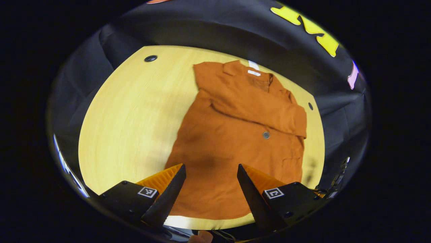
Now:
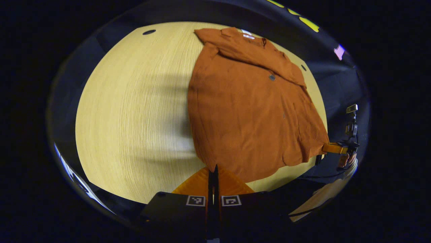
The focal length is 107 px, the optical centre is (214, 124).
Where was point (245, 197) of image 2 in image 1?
on the gripper
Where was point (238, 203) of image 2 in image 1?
on the gripper
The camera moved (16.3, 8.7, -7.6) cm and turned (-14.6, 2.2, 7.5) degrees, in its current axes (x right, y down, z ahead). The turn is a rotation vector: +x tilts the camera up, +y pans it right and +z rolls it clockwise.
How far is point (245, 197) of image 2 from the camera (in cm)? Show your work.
Match in image 1: it moves with the camera, so can't triangulate
Depth ≈ 6.8 cm
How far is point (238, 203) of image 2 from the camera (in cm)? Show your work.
Match in image 1: it moves with the camera, so can't triangulate
Depth ≈ 6.1 cm
